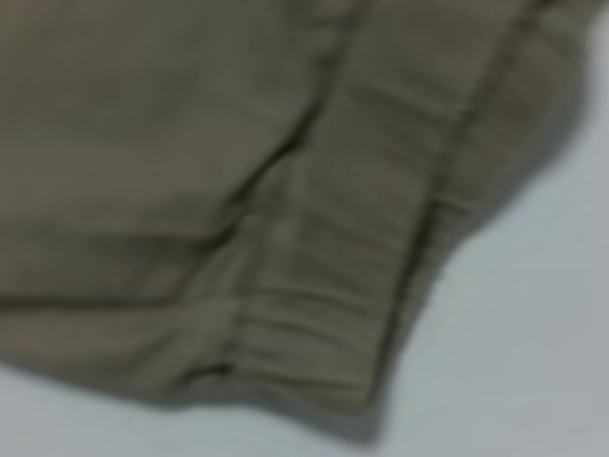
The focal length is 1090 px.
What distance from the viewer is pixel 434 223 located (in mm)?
357

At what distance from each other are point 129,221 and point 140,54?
5.5 centimetres

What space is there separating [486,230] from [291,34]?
9.2 centimetres

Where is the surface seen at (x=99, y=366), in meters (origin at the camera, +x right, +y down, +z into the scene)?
(-0.063, 0.042, 0.333)

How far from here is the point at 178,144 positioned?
0.34 meters

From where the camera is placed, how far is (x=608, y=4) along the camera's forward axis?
384 mm

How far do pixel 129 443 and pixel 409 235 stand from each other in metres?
0.11

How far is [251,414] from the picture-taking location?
0.35 metres

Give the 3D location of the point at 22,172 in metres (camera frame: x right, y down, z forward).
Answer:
(-0.087, -0.017, 0.334)

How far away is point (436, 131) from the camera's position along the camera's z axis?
34.4 cm

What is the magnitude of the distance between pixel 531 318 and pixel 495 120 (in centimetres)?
6.8

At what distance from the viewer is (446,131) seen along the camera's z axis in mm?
344

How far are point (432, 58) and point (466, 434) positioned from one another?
0.401ft

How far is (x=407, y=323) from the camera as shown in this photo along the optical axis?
0.36 metres

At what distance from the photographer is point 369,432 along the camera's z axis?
35.4 centimetres

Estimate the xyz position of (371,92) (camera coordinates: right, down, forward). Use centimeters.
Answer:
(2.1, -4.3, 34.2)

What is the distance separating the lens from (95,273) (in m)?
0.33
